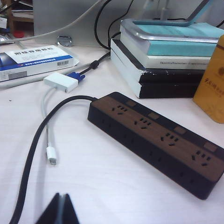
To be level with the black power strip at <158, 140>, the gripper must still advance 16.2cm.
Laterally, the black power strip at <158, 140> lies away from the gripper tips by 10.7cm right.
